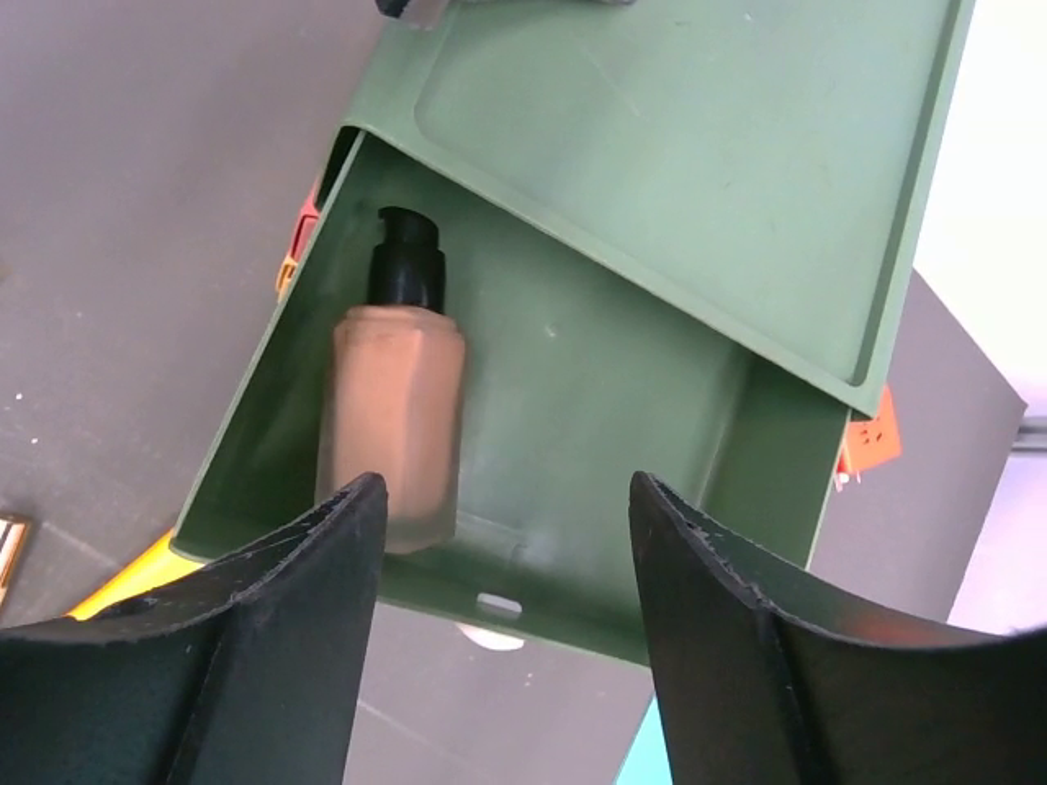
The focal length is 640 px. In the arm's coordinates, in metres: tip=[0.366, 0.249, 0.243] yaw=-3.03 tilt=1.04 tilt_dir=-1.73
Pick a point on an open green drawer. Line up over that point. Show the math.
Open green drawer: at (655, 426)
Where the gripper would land: (447, 480)
Gap right in the image ≈ 0.099 m
Gap up in the image ≈ 0.021 m
Image right, in the arm's axes = (cos(yaw), sin(yaw)) = (cos(-3.03), sin(-3.03)) = (-0.994, -0.111)
Image up, in the arm's axes = (-sin(yaw), cos(yaw)) = (0.111, -0.994)
Move = gap right × image right + gap up × image up = 0.099 × (-0.994, -0.111) + 0.021 × (0.111, -0.994) = (-0.096, -0.032) m
Target = tip + move = (0.366, 0.249) + (-0.096, -0.032) = (0.270, 0.217) m
Length of the move = √((-0.096)² + (-0.032)²) = 0.101 m
Lined up already (within 0.02 m)? 0.101 ≥ 0.02, so no
